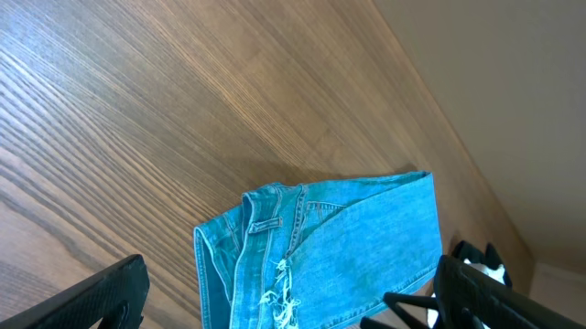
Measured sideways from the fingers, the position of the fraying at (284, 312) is 0.013 m to the left.
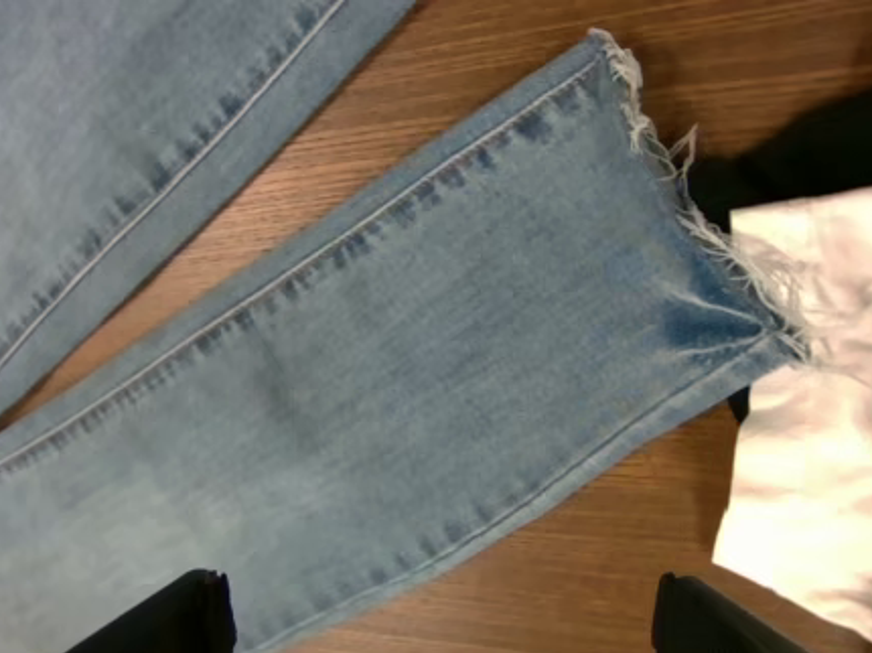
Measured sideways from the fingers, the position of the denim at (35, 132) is 0.184 m to the left.
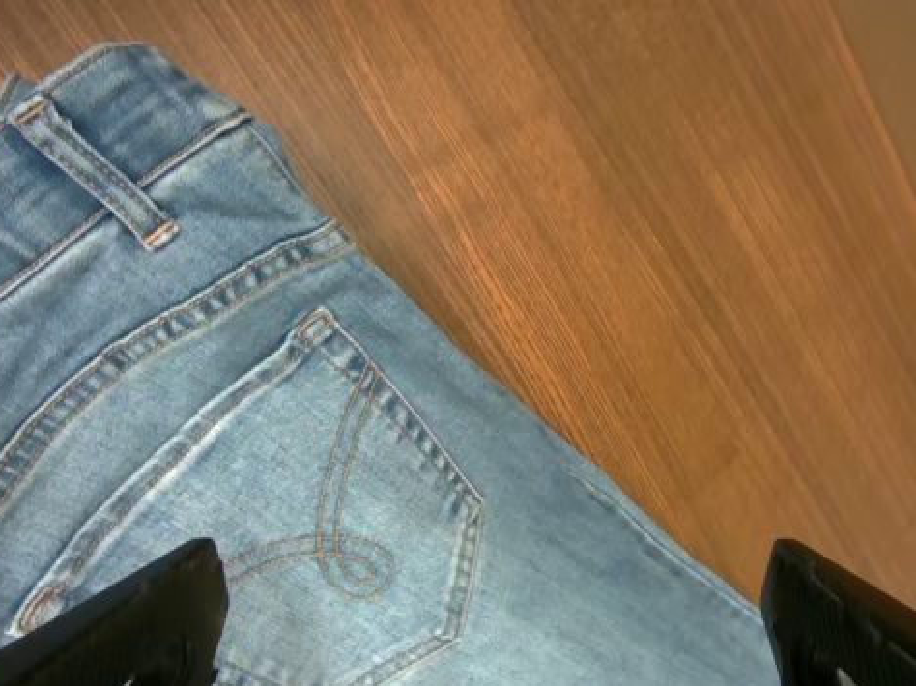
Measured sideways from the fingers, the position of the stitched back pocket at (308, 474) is 0.082 m to the left.
